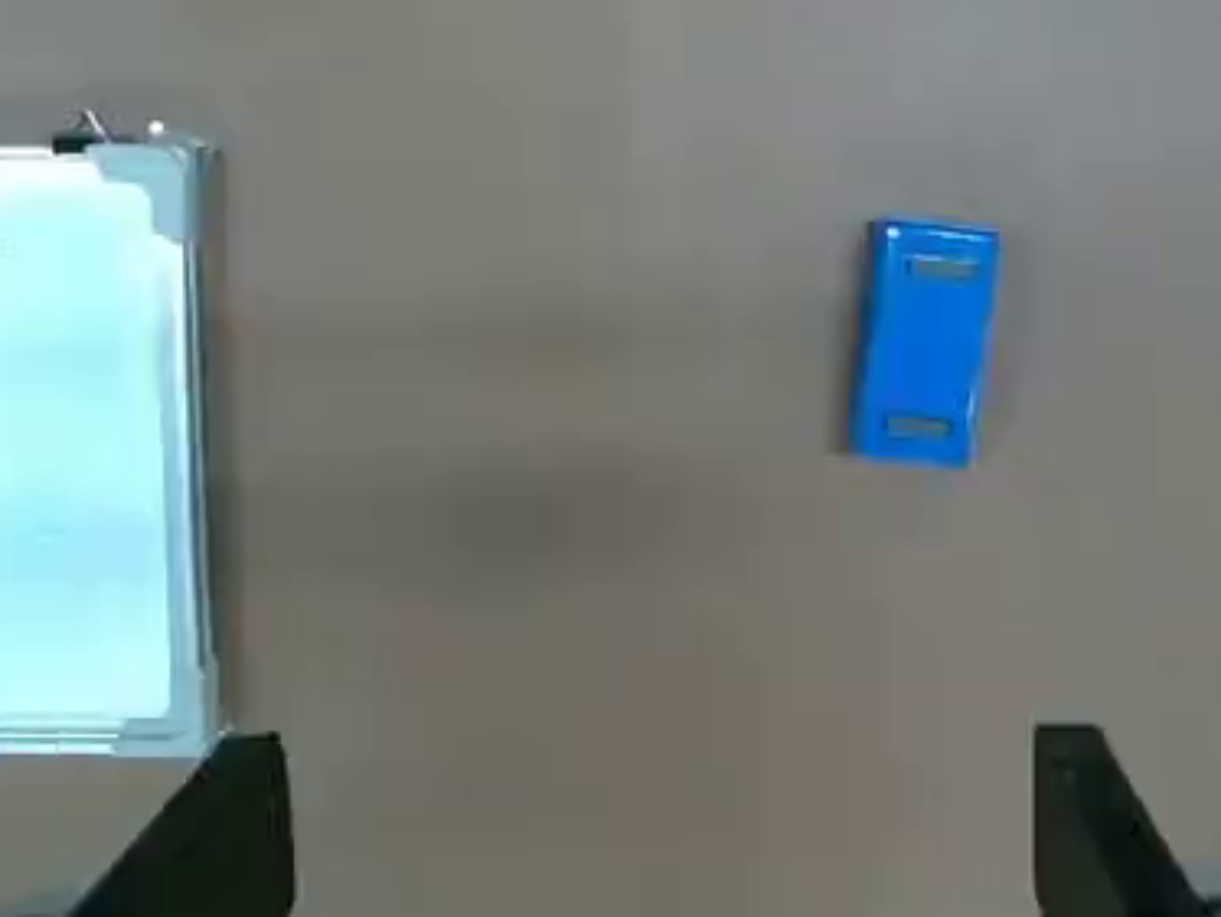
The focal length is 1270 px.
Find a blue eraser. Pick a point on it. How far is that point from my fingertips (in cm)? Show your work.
Where the fingertips would meet: pixel (672, 735), depth ≈ 15.6 cm
Blue eraser: pixel (928, 269), depth ≈ 56.1 cm
Ahead = object depth - fingertip depth = 56.1 - 15.6 = 40.5 cm
Right of the fingertips ≈ 9.1 cm
Down from the fingertips ≈ -6.5 cm
Total distance = sqrt(ahead^2 + right^2 + down^2) = sqrt(40.5^2 + 9.1^2 + (-6.5)^2) = 42.0 cm
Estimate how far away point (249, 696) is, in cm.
62.2
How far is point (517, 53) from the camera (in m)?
0.588
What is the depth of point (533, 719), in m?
0.622
